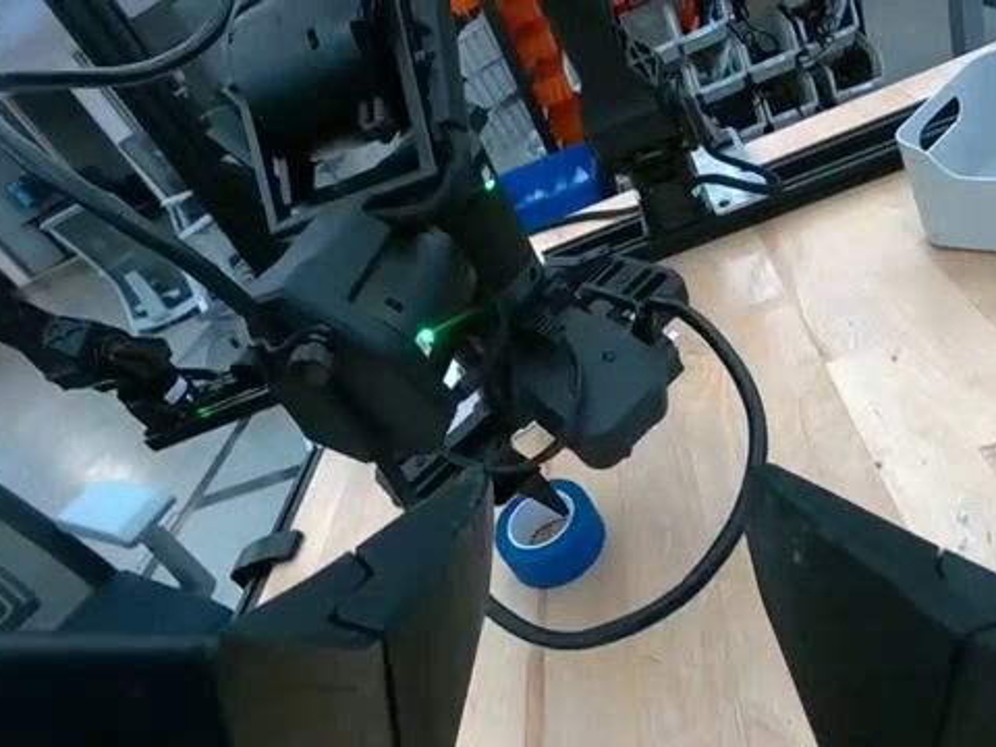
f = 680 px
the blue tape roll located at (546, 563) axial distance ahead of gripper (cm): 21
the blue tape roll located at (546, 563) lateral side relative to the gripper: left
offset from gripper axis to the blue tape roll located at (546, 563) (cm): 1 to the left, 17 down
